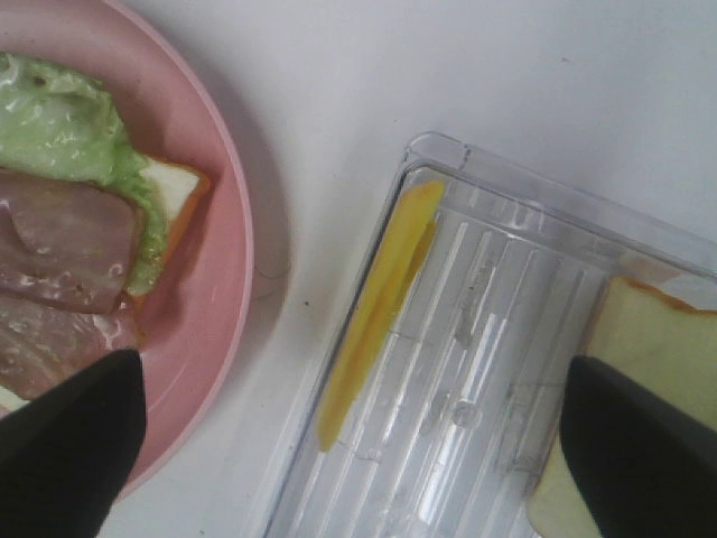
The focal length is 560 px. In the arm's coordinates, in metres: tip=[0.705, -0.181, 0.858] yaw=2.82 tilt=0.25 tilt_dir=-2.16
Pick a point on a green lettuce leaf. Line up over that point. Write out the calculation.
Green lettuce leaf: at (63, 131)
Going straight down, the gripper lands at: (343, 327)
Error right in the picture ≈ -0.095 m
Error up in the picture ≈ 0.062 m
Picture right, in the arm's axes = (cos(yaw), sin(yaw)) = (cos(2.82), sin(2.82)) = (-0.949, 0.316)
Picture up, in the arm's axes = (-sin(yaw), cos(yaw)) = (-0.316, -0.949)
Move = error right × picture right + error up × picture up = -0.095 × (-0.949, 0.316) + 0.062 × (-0.316, -0.949) = (0.071, -0.089) m
Goal = tip + move = (0.705, -0.181) + (0.071, -0.089) = (0.776, -0.270) m
Distance to move = √(0.071² + (-0.089)²) = 0.114 m
Lined up already (within 0.02 m)? 0.114 ≥ 0.02, so no
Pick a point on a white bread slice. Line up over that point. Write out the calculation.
White bread slice: at (661, 341)
Going straight down, the gripper lands at: (343, 327)
Error right in the picture ≈ 0.113 m
Error up in the picture ≈ -0.009 m
Picture right, in the arm's axes = (cos(yaw), sin(yaw)) = (cos(2.82), sin(2.82)) = (-0.949, 0.316)
Picture up, in the arm's axes = (-sin(yaw), cos(yaw)) = (-0.316, -0.949)
Move = error right × picture right + error up × picture up = 0.113 × (-0.949, 0.316) + (-0.009) × (-0.316, -0.949) = (-0.104, 0.044) m
Goal = tip + move = (0.705, -0.181) + (-0.104, 0.044) = (0.601, -0.137) m
Distance to move = √((-0.104)² + 0.044²) = 0.113 m
Lined up already (within 0.02 m)? 0.113 ≥ 0.02, so no
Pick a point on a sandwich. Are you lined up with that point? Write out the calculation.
Sandwich: at (95, 212)
Going straight down, the gripper lands at: (343, 327)
Error right in the picture ≈ -0.083 m
Error up in the picture ≈ 0.034 m
Picture right, in the arm's axes = (cos(yaw), sin(yaw)) = (cos(2.82), sin(2.82)) = (-0.949, 0.316)
Picture up, in the arm's axes = (-sin(yaw), cos(yaw)) = (-0.316, -0.949)
Move = error right × picture right + error up × picture up = -0.083 × (-0.949, 0.316) + 0.034 × (-0.316, -0.949) = (0.068, -0.058) m
Goal = tip + move = (0.705, -0.181) + (0.068, -0.058) = (0.773, -0.239) m
Distance to move = √(0.068² + (-0.058)²) = 0.089 m
Lined up (within 0.02 m)? 0.089 ≥ 0.02, so no
